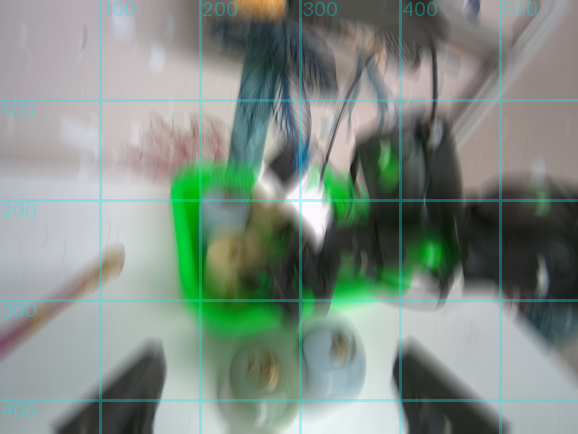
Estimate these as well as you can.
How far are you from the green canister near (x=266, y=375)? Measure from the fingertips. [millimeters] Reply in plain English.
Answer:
My estimate: 168 mm.
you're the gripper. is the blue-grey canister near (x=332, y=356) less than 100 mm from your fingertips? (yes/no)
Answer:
no
